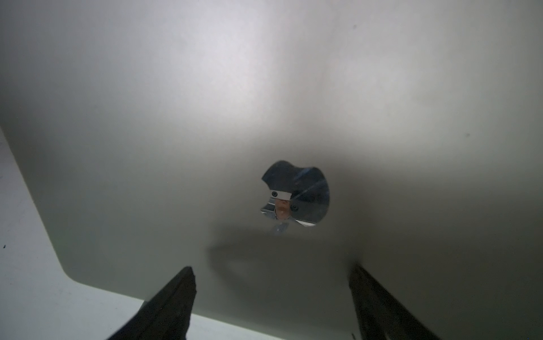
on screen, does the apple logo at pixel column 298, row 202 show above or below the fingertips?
Above.
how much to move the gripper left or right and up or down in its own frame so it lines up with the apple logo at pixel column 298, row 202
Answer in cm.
1.1 cm to the right, 3.5 cm up.
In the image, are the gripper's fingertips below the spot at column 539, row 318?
No.
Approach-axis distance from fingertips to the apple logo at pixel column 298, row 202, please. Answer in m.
0.010 m.
